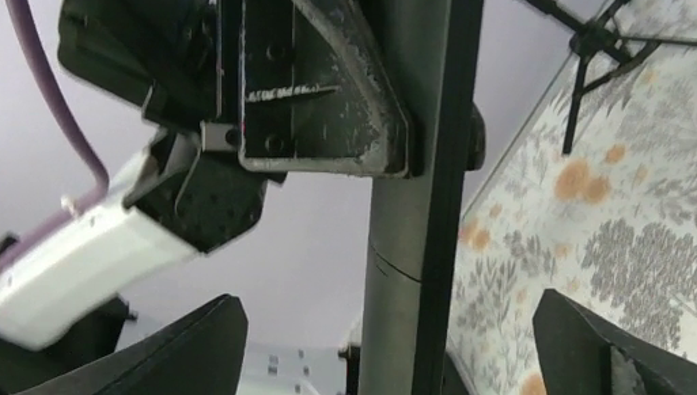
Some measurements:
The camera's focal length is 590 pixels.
Point (300, 231) is how far from the camera?
=> About 82.1 centimetres.
Which is at a greater distance from the camera, point (507, 311) or point (338, 200)?
=> It's point (338, 200).
Which sits closer to the camera, point (594, 198) or point (453, 64), in this frame?
=> Point (453, 64), by the look of it.
Of point (345, 303) and point (233, 18), which has the smaller depth?
=> It's point (233, 18).
